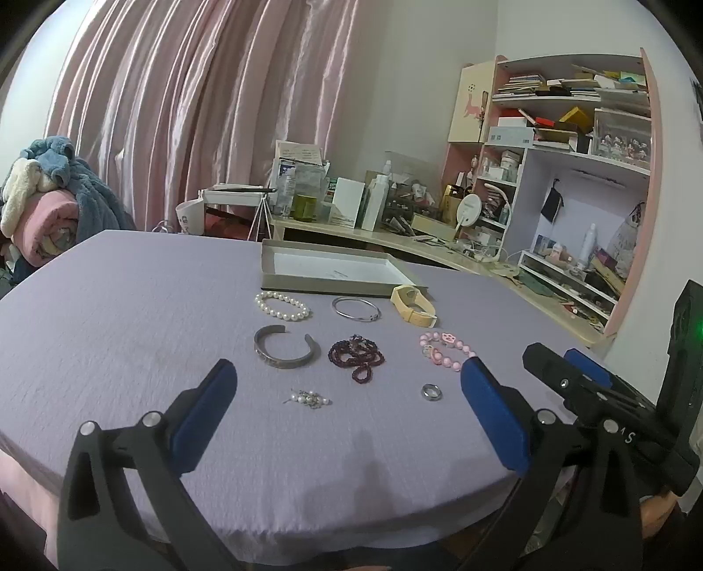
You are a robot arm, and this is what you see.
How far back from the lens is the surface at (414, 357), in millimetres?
It's 323 millimetres away.
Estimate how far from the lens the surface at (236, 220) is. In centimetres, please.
Somewhere near 96.0 centimetres.
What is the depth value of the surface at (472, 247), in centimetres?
It's roughly 118.7 centimetres from the lens.
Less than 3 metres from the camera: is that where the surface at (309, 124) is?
Yes.
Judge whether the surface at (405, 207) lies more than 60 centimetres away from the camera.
Yes.
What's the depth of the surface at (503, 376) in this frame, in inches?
That's 12.4 inches.
